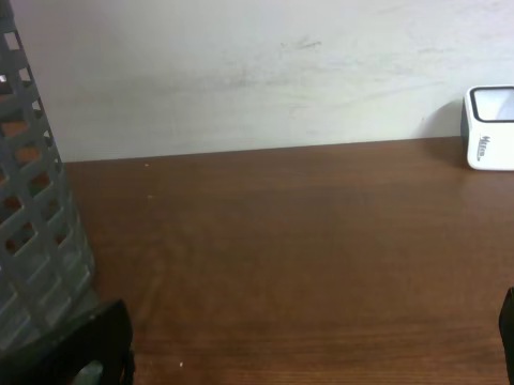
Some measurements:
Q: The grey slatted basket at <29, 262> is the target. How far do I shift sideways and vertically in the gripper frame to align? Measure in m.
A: 0.192 left, 0.076 down
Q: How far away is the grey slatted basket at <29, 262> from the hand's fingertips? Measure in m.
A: 0.239
